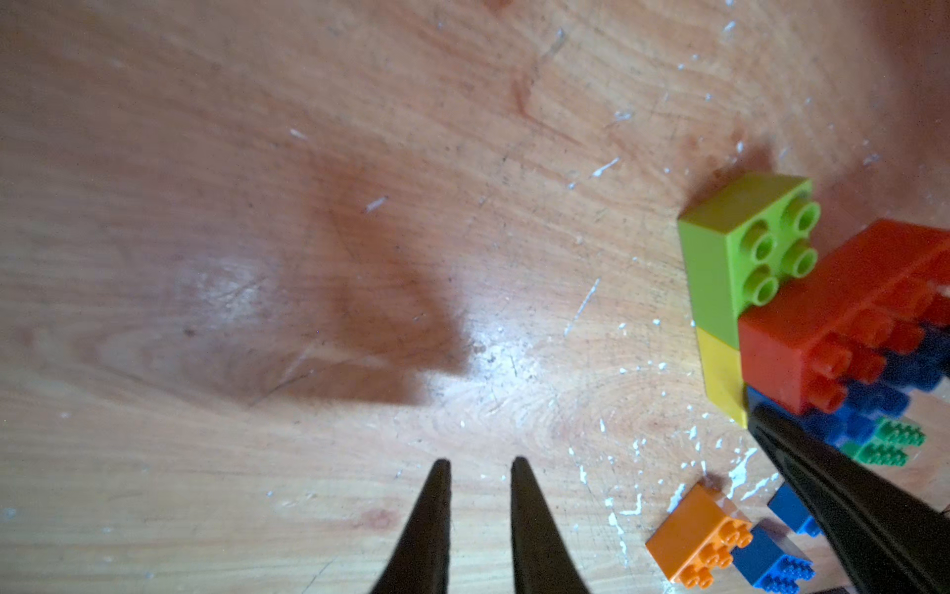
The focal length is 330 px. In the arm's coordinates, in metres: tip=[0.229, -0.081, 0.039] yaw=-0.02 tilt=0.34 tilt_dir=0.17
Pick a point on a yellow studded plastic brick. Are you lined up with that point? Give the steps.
Yellow studded plastic brick: pixel (720, 357)
Going straight down, the gripper lands at: (455, 413)
Offset right in the picture ≈ 0.110 m
Offset up in the picture ≈ 0.004 m
Picture right, in the arm's axes = (cos(yaw), sin(yaw)) = (cos(-0.02), sin(-0.02)) = (1.000, -0.020)
Picture up, in the arm's axes = (-sin(yaw), cos(yaw)) = (0.020, 1.000)
Move = offset right × picture right + offset up × picture up = 0.110 × (1.000, -0.020) + 0.004 × (0.020, 1.000) = (0.110, 0.002) m
Target = tip + move = (0.229, -0.081) + (0.110, 0.002) = (0.339, -0.079) m
Distance to move = √(0.110² + 0.002²) = 0.110 m
Lined up (within 0.02 m)? 0.110 ≥ 0.02, so no
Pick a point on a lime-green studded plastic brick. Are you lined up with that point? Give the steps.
Lime-green studded plastic brick: pixel (743, 233)
Going straight down, the gripper lands at: (455, 413)
Offset right in the picture ≈ 0.090 m
Offset up in the picture ≈ 0.057 m
Picture right, in the arm's axes = (cos(yaw), sin(yaw)) = (cos(-0.02), sin(-0.02)) = (1.000, -0.020)
Picture up, in the arm's axes = (-sin(yaw), cos(yaw)) = (0.020, 1.000)
Move = offset right × picture right + offset up × picture up = 0.090 × (1.000, -0.020) + 0.057 × (0.020, 1.000) = (0.091, 0.055) m
Target = tip + move = (0.229, -0.081) + (0.091, 0.055) = (0.320, -0.026) m
Distance to move = √(0.091² + 0.055²) = 0.106 m
Lined up (within 0.02 m)? 0.106 ≥ 0.02, so no
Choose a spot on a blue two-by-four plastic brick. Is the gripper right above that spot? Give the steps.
Blue two-by-four plastic brick: pixel (770, 562)
Going straight down, the gripper lands at: (455, 413)
Offset right in the picture ≈ 0.208 m
Offset up in the picture ≈ -0.166 m
Picture right, in the arm's axes = (cos(yaw), sin(yaw)) = (cos(-0.02), sin(-0.02)) = (1.000, -0.020)
Picture up, in the arm's axes = (-sin(yaw), cos(yaw)) = (0.020, 1.000)
Move = offset right × picture right + offset up × picture up = 0.208 × (1.000, -0.020) + (-0.166) × (0.020, 1.000) = (0.205, -0.170) m
Target = tip + move = (0.229, -0.081) + (0.205, -0.170) = (0.434, -0.251) m
Distance to move = √(0.205² + (-0.170)²) = 0.266 m
Lined up (within 0.02 m)? 0.266 ≥ 0.02, so no
